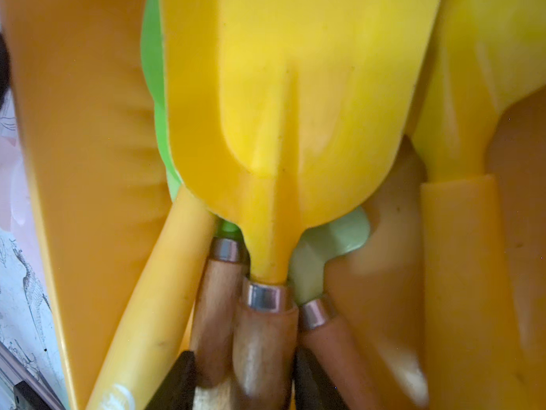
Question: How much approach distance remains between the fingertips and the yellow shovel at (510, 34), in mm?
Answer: Approx. 12 millimetres.

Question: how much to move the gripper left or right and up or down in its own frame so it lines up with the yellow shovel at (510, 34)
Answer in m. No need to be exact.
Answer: 0.06 metres right and 0.10 metres up.

